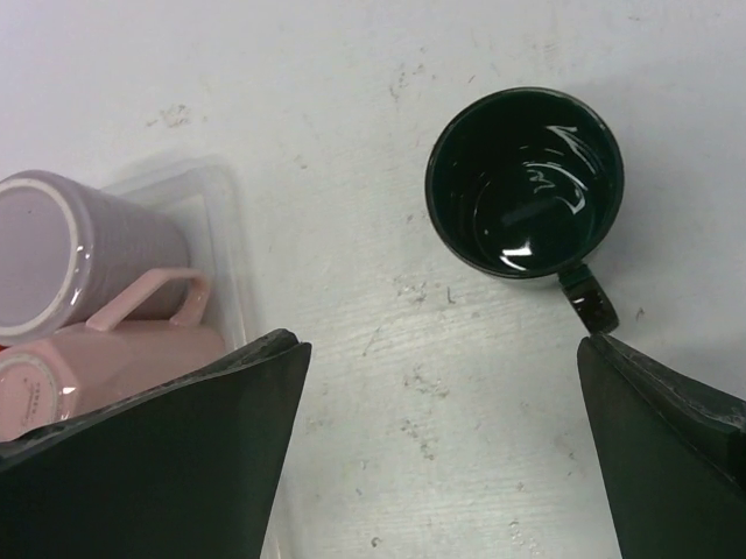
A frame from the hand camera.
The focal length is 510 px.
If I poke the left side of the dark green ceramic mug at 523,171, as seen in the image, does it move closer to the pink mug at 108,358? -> no
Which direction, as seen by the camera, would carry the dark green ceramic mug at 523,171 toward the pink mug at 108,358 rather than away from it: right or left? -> left
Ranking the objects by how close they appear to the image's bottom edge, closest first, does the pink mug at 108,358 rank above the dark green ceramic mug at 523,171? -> yes
